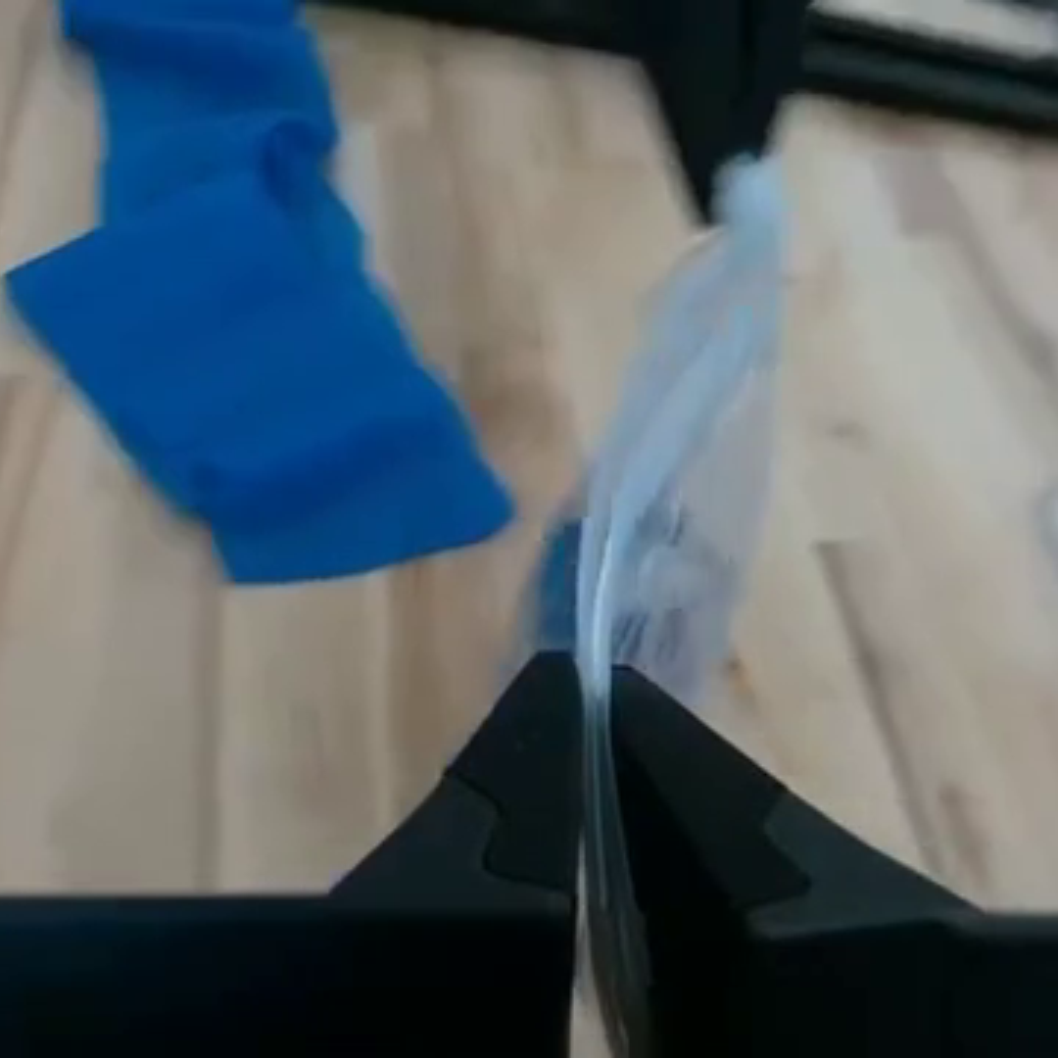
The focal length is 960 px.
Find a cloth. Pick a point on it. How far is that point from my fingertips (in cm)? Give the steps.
Where the fingertips would meet: at (592, 694), depth: about 10.9 cm
Cloth: at (210, 312), depth: about 34.4 cm
Ahead = object depth - fingertip depth = 34.4 - 10.9 = 23.5 cm
Right of the fingertips: about -11.5 cm
Down from the fingertips: about -9.8 cm
Total distance = sqrt(ahead^2 + right^2 + down^2) = sqrt(23.5^2 + (-11.5)^2 + (-9.8)^2) = 27.9 cm
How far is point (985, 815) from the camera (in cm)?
32.6
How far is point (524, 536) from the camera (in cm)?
34.0
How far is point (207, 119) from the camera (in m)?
0.40
